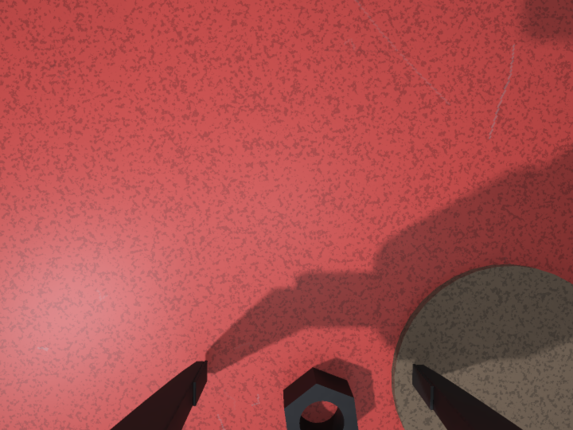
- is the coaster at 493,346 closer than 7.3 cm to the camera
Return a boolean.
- False
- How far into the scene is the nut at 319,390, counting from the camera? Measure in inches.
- 6 in
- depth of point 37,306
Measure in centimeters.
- 15 cm
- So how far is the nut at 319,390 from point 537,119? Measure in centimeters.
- 13 cm
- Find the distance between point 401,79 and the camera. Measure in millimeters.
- 148 mm
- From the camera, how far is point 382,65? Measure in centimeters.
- 15 cm
